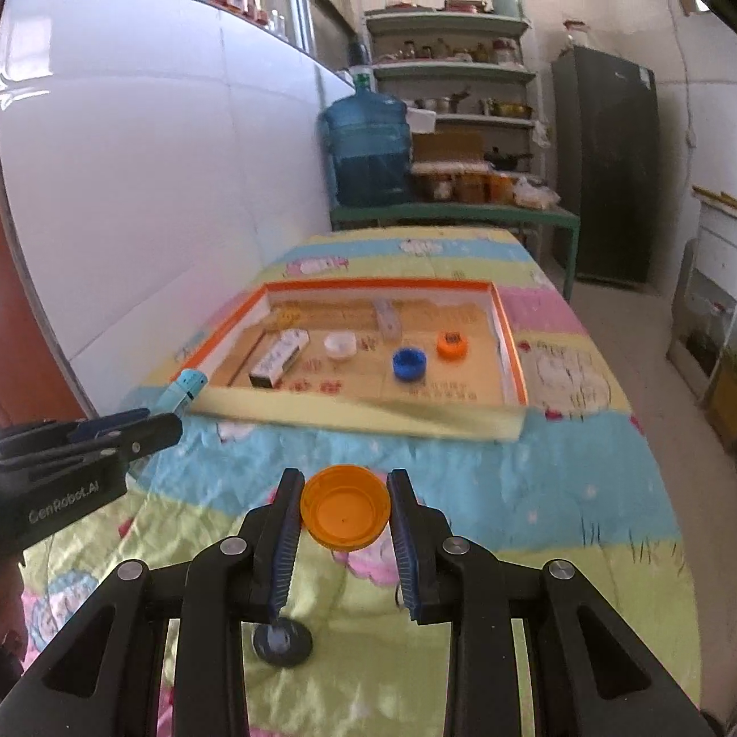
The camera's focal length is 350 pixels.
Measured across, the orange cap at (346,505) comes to three centimetres.
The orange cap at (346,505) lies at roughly eleven centimetres from the camera.
